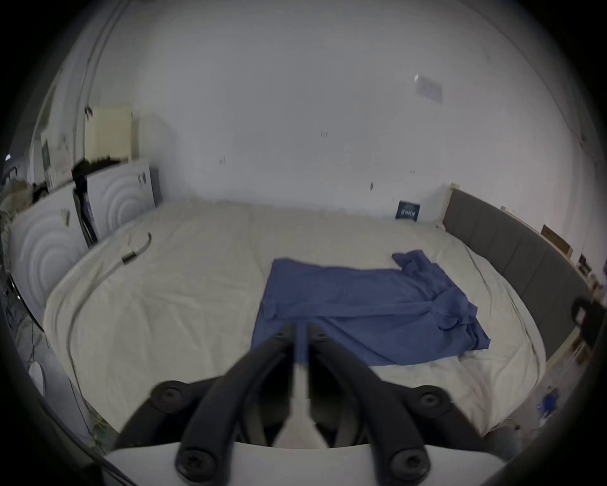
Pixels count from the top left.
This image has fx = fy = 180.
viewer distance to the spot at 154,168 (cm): 104.0
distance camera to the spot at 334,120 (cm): 88.5
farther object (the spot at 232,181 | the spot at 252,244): spot at 232,181
